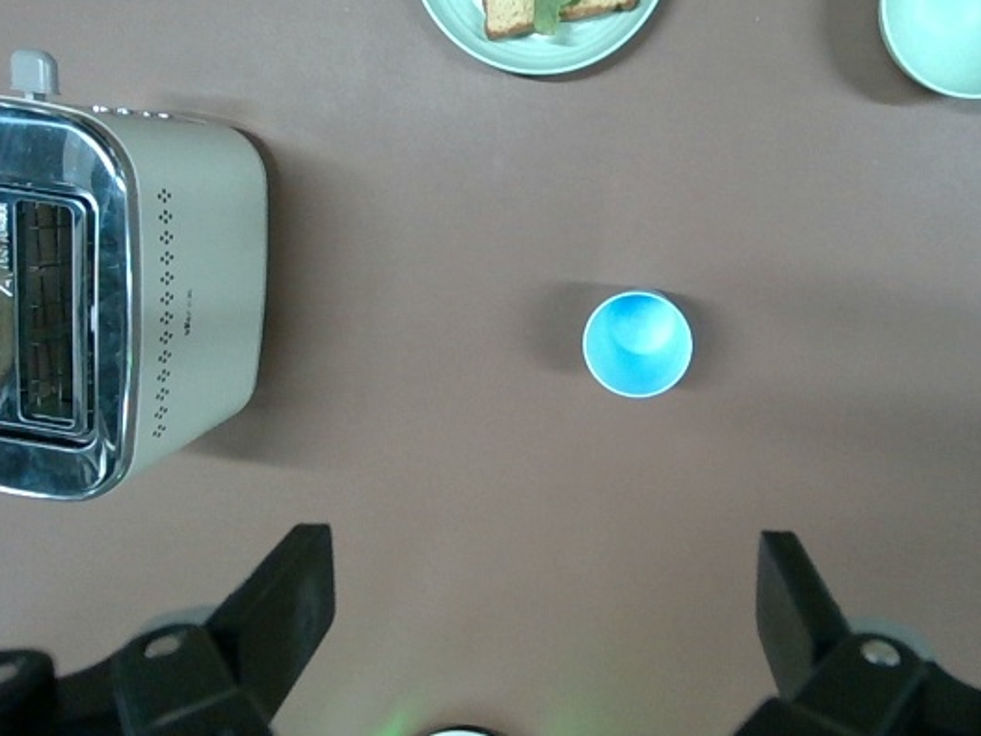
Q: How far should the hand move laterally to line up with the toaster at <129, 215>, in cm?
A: Left by 26.8 cm.
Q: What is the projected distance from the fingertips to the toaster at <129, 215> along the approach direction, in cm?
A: Approx. 27.4 cm.
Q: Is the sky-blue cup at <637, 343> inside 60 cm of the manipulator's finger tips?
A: Yep.
